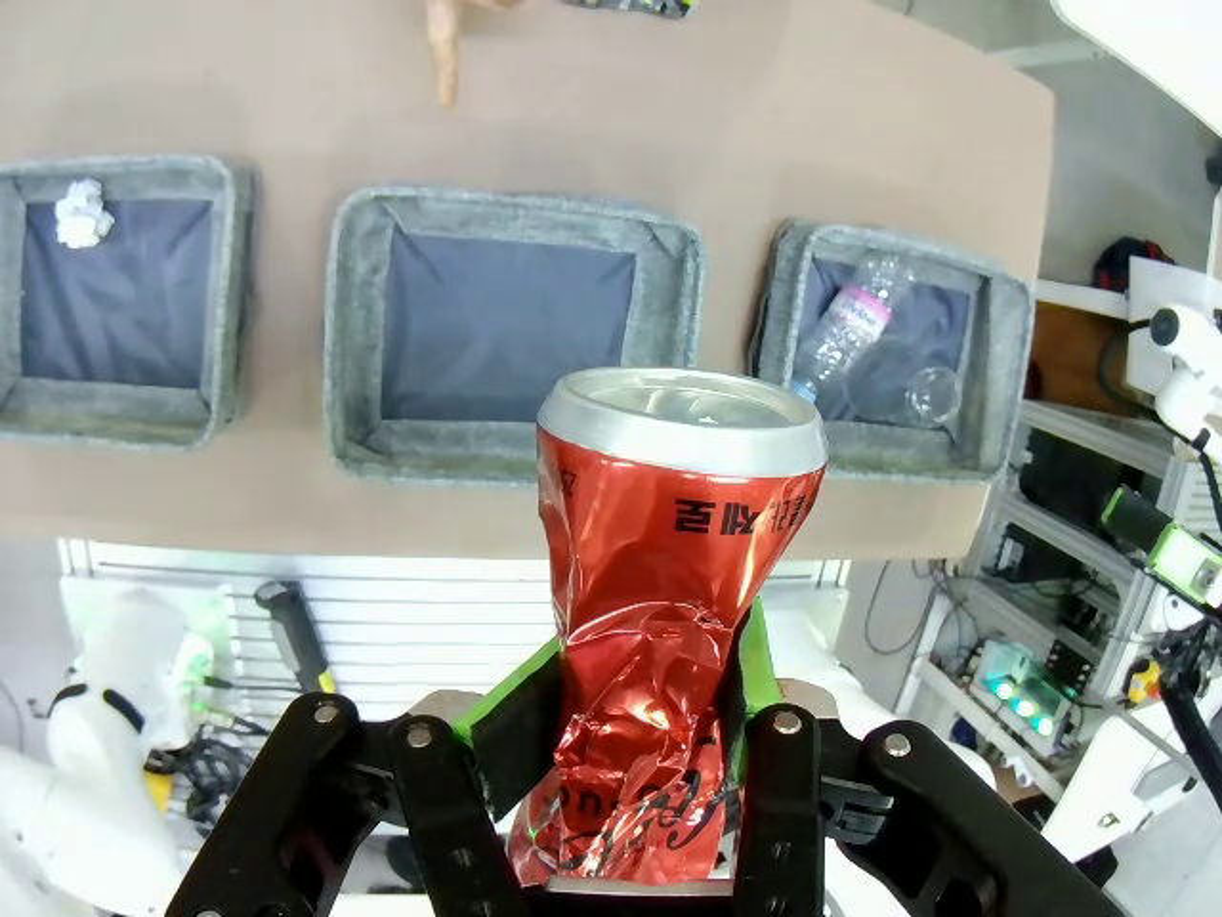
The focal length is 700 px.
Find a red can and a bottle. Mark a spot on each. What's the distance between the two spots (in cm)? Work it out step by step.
Red can: pixel (680, 476), depth ≈ 11.0 cm
Bottle: pixel (860, 314), depth ≈ 59.5 cm
Difference across the image ≈ 25.0 cm
Depth difference = 59.5 - 11.0 = 48.5 cm
Distance = √(difference across the image² + depth difference²) = √(25.0² + 48.5²) = 54.6 cm
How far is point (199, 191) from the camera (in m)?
0.46
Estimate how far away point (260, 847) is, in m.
0.08
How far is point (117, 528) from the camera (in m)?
0.54
